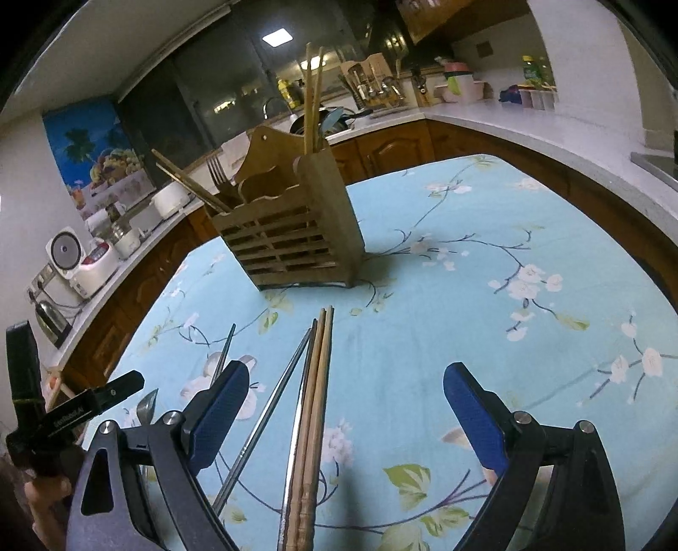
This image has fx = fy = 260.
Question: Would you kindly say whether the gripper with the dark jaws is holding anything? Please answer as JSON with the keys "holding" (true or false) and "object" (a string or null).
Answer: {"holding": false, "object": null}

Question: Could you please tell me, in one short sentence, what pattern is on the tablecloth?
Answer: The tablecloth has a pattern of pale blossoms, thin branches and green leaves.

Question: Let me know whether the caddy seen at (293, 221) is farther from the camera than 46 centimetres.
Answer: No.

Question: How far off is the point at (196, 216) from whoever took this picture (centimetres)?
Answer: About 131.2 centimetres.

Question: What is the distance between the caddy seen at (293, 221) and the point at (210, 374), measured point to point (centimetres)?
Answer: About 17.4 centimetres.

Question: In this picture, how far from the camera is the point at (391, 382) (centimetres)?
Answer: About 16.4 centimetres.

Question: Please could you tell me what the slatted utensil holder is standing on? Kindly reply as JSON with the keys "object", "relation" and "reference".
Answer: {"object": "slatted utensil holder", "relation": "on", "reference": "table"}

